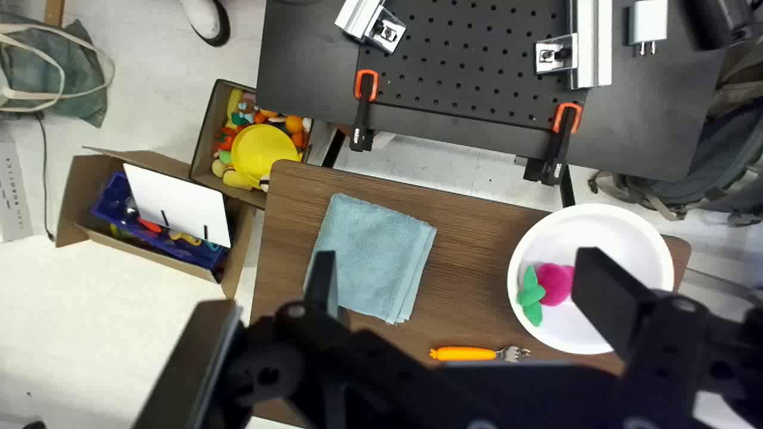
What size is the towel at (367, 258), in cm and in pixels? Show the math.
Physical size: about 16.5 cm
Opposite edges: (316, 242), (420, 276)
Size in pixels = sqrt((420 - 316)^2 + (276 - 242)^2) = 109 px
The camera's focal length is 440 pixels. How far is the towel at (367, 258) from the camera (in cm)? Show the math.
Distance = focal length * physical size / size in pixels = 440 * 16.5 / 109 = 66.6 cm
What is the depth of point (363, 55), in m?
0.61
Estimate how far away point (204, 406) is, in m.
0.08
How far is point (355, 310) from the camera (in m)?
0.65
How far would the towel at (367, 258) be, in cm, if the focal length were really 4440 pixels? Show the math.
Distance = focal length * physical size / size in pixels = 4440 * 16.5 / 109 = 672.1 cm
